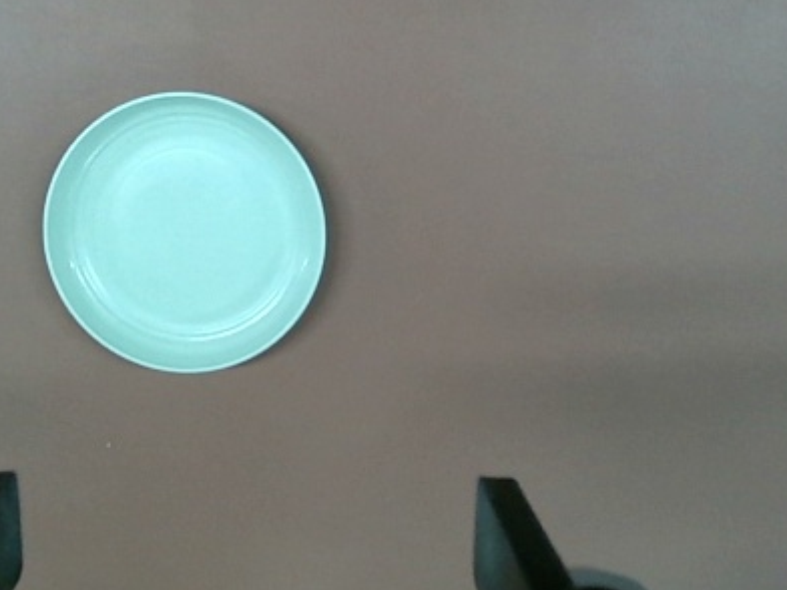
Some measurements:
> What move do the gripper fingers need, in their own frame, to reach the green plate near (183, 219) (centimetres)? Digits only. Count right and down and forward as positive.
-7.4, -0.7, 40.5
